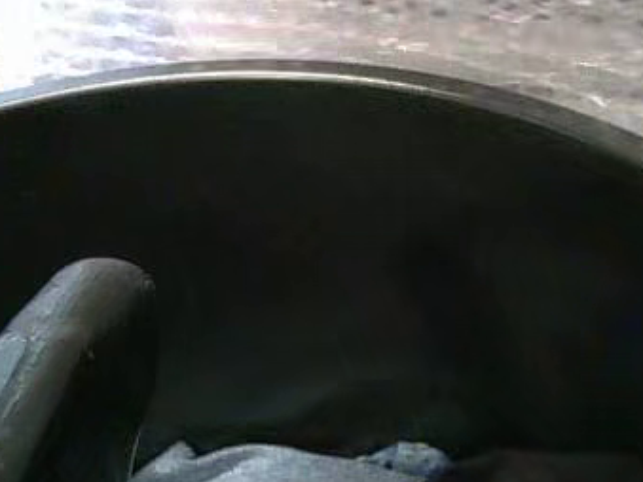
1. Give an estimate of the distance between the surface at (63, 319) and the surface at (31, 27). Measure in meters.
0.18 m
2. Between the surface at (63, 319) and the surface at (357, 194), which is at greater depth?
The surface at (357, 194)
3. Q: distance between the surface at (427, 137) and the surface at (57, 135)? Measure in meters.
0.11 m
